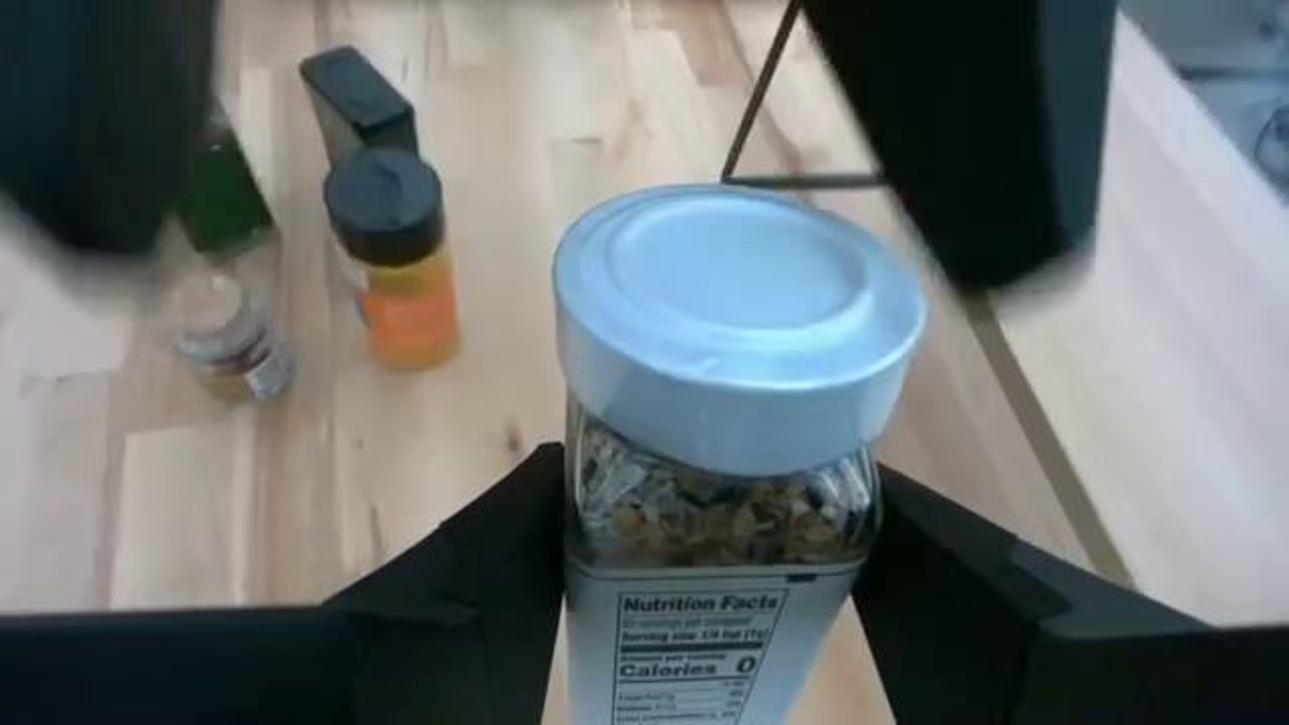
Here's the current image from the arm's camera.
Could a parallel gripper set to 2 cm close around the orange jar at pixel <383, 190>?

nope

Estimate the distance from the camera to the orange jar at pixel <383, 190>. Use centimetres. No need to be exact.

26 cm

